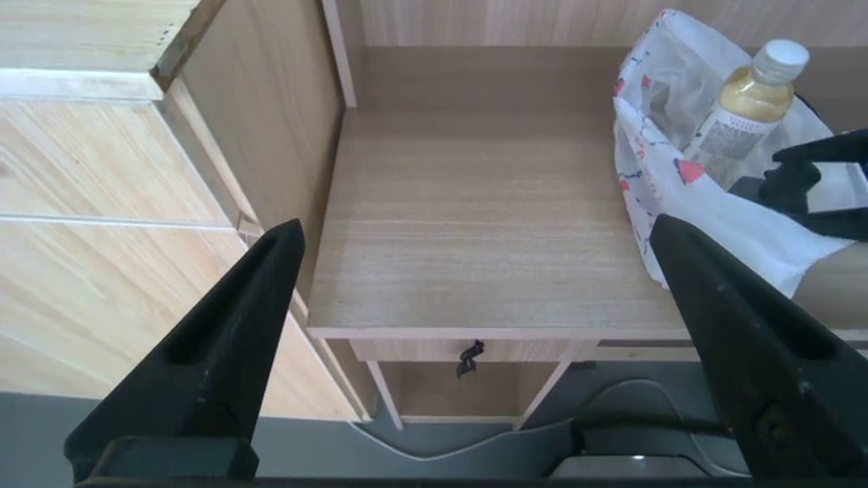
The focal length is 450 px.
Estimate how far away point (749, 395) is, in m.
0.090
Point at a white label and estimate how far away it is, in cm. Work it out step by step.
Pixel: (727, 136)
Edges: (706, 121), (748, 152)
Span in pixels = √((748 − 706)² + (152 − 121)²) = 52 px
True span ≈ 5.4 cm
Depth = focal length × true span / span in pixels = 450 × 5.4 / 52 = 46.7 cm
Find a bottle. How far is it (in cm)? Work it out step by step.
Pixel: (757, 94)
Edges: (723, 87), (775, 126)
Span in pixels = √((775 − 723)² + (126 − 87)²) = 65 px
True span ≈ 6.1 cm
Depth = focal length × true span / span in pixels = 450 × 6.1 / 65 = 42.2 cm
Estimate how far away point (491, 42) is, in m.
0.687
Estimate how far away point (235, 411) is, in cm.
8.8
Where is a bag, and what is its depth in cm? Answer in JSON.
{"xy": [682, 60], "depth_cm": 54.9}
